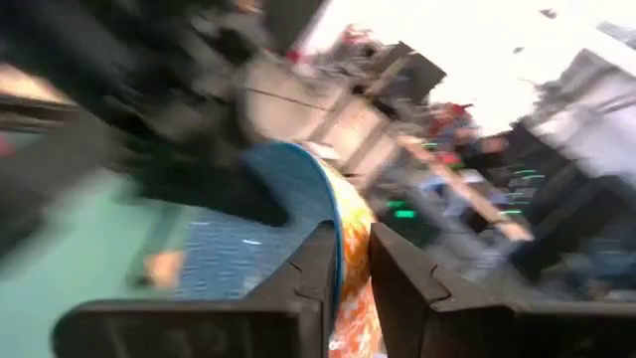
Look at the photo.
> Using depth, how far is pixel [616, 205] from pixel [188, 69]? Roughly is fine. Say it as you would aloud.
four hundred eighty-nine centimetres
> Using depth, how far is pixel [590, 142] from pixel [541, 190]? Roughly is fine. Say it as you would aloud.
seventy-two centimetres
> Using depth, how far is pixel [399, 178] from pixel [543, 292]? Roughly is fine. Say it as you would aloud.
two hundred twenty-four centimetres
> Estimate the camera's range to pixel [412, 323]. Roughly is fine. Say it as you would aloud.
six centimetres
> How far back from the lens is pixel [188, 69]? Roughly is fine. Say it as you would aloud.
fifteen centimetres
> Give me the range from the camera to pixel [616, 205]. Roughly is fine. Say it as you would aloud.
three hundred sixty-one centimetres
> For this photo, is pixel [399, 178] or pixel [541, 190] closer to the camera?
pixel [399, 178]
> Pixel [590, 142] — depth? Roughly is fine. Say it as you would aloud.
three hundred sixty centimetres
